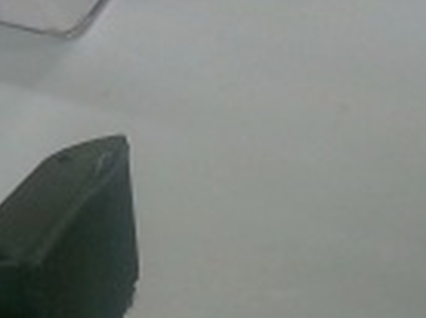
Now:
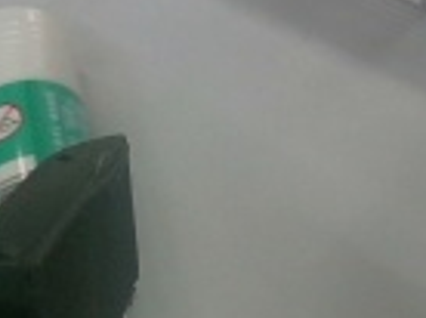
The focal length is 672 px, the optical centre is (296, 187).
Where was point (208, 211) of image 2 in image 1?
out of view
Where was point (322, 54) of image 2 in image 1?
out of view
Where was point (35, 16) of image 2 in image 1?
out of view
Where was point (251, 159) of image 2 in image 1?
out of view
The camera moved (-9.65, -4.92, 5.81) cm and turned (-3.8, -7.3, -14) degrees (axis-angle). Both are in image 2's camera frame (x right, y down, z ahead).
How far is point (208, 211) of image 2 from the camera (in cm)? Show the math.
Match in image 1: out of view, so can't triangulate
Estimated depth ≈ 15.8 cm
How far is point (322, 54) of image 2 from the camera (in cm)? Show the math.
Match in image 1: out of view, so can't triangulate
Estimated depth ≈ 17.9 cm
